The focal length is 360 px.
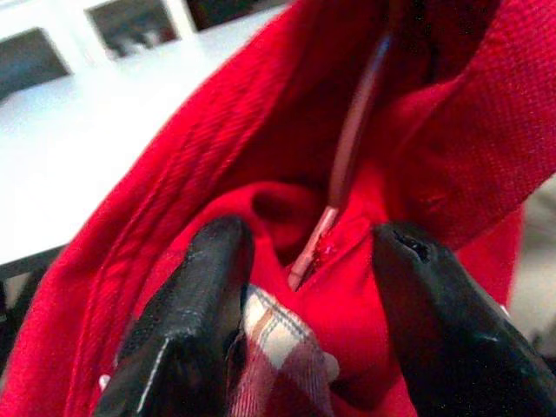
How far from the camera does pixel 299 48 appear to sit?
0.079 meters

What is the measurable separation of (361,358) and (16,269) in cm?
32.3

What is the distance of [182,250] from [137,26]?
107.5cm

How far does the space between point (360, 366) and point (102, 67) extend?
875 millimetres

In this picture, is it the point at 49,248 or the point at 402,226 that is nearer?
the point at 402,226

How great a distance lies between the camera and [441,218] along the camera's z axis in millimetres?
92

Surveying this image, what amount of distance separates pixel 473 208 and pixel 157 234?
81 millimetres

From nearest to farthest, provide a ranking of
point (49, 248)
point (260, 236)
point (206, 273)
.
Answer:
point (206, 273)
point (260, 236)
point (49, 248)

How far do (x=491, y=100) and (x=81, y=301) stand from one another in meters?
0.110

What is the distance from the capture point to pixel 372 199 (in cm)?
10.5

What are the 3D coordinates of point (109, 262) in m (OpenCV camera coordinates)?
(-0.047, 0.015, 0.095)

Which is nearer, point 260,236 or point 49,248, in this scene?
point 260,236

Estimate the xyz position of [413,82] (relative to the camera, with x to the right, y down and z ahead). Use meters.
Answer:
(0.034, -0.033, 0.092)

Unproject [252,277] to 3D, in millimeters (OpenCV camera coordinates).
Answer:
(-8, 18, 94)

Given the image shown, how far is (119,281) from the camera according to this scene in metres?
0.096

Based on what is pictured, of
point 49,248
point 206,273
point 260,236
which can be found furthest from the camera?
point 49,248

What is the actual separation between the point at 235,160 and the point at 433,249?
0.052m

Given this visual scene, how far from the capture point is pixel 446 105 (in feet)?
0.245

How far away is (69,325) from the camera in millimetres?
95

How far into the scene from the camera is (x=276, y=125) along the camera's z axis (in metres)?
0.091

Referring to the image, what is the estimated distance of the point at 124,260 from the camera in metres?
0.096

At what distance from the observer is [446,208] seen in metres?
0.089

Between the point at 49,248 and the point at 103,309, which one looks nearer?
the point at 103,309
